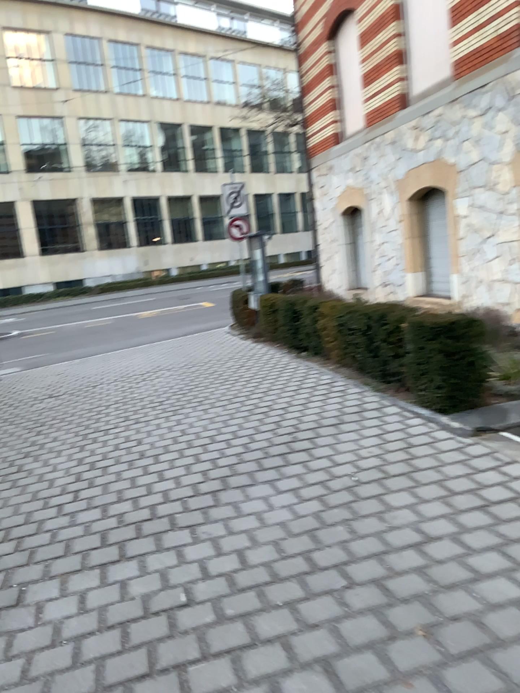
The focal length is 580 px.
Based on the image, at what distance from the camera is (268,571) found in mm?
2717

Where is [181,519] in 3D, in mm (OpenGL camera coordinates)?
(-456, -1068, -3402)

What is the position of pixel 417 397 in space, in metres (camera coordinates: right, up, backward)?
(1.34, -0.50, -4.88)

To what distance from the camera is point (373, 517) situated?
312 centimetres

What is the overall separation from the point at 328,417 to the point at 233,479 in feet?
4.41

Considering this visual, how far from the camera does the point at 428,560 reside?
103 inches

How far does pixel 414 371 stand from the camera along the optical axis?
473 centimetres

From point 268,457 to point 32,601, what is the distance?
191cm

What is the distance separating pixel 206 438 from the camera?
15.8ft

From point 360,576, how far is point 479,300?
10.1 feet

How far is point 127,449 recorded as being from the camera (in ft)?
15.7

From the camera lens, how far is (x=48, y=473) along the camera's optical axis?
14.6 ft

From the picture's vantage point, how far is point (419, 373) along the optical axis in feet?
15.4

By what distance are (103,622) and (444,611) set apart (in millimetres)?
1428

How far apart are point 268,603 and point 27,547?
1.62m

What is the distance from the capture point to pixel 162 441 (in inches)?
193

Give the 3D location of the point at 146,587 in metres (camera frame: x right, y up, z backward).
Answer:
(-0.53, -1.18, -2.73)

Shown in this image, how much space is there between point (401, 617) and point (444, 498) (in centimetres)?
112
